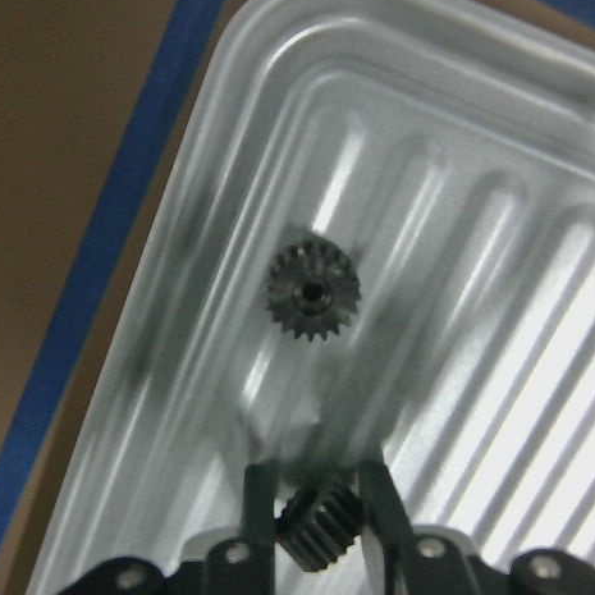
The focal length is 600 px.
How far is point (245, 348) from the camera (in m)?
0.15
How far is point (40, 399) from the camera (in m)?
0.16
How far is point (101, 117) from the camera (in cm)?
13.9
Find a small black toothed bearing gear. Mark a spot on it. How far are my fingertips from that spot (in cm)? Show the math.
Where the fingertips would meet: pixel (316, 502), depth ≈ 16.0 cm
Small black toothed bearing gear: pixel (319, 523), depth ≈ 14.2 cm
Forward = object depth - fingertip depth = 14.2 - 16.0 = -1.8 cm
Right of the fingertips ≈ -0.1 cm
Down from the fingertips ≈ -0.1 cm
Straight-line distance = √(forward² + right² + down²) = √((-1.8)² + (-0.1)² + (-0.1)²) = 1.8 cm
